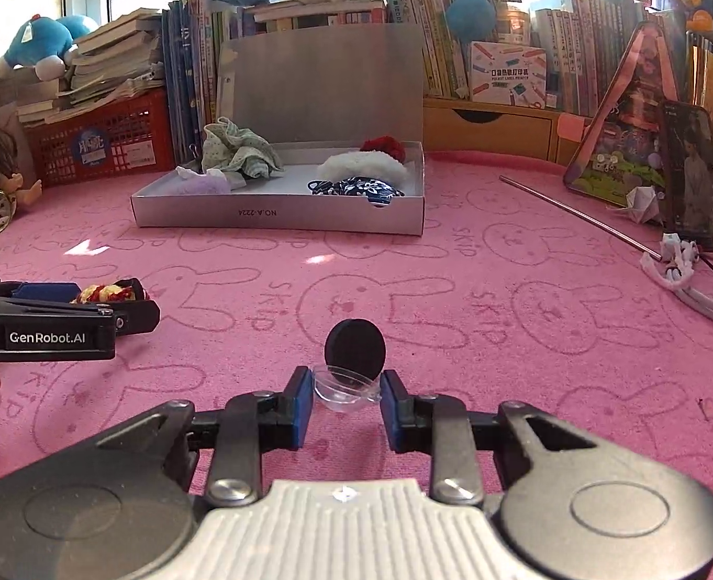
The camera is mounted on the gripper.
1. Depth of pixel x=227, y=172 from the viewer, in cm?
44.1 cm
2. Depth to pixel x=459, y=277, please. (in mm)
273 mm
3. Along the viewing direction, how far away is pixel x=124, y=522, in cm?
4.3 cm
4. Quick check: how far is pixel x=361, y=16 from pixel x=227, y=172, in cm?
31.9 cm
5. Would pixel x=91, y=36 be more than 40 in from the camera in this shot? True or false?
False
